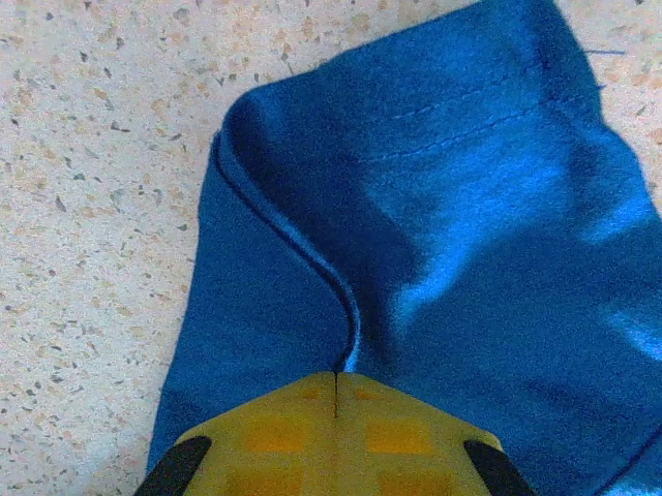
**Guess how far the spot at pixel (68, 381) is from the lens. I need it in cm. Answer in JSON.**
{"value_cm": 12.6}

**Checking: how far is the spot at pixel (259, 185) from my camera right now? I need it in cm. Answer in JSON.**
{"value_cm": 10.0}

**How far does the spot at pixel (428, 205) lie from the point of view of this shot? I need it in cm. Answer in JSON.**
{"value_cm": 9.3}

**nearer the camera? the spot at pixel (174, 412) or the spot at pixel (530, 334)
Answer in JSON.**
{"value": "spot at pixel (530, 334)"}

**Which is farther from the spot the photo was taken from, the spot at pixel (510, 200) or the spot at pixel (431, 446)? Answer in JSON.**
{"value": "spot at pixel (510, 200)"}

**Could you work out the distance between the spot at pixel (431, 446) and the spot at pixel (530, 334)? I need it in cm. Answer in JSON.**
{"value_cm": 5.1}

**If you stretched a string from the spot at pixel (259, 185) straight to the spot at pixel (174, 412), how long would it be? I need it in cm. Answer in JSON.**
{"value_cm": 7.6}

